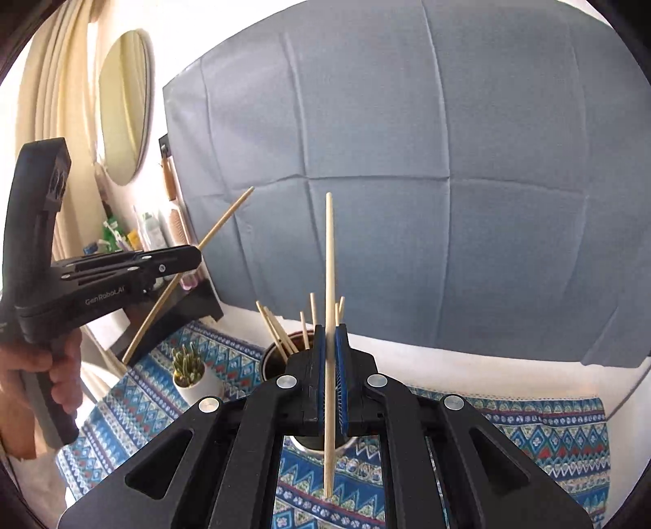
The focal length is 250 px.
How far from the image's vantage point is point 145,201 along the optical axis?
2.102 ft

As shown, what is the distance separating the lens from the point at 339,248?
402 mm

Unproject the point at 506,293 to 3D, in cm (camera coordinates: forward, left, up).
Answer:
(30.0, -27.0, -3.4)

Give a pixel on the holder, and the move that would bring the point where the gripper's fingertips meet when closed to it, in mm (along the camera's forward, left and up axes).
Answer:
[276,358], offset (153, 59, -68)

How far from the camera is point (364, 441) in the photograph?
299 mm

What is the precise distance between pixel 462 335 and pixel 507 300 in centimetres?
10.4

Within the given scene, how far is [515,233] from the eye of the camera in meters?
0.258

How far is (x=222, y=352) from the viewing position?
1.625 feet

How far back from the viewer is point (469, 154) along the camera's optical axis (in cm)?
24.4

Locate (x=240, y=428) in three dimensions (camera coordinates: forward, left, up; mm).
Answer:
(56, 23, -43)

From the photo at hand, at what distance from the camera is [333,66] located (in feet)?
0.840

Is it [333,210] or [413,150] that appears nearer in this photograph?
[413,150]

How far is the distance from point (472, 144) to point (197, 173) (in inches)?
20.57

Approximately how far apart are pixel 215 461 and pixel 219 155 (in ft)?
1.619

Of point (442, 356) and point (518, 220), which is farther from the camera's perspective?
point (442, 356)

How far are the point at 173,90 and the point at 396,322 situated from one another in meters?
0.698

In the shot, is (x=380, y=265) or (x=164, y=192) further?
(x=164, y=192)

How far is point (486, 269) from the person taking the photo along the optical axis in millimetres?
301
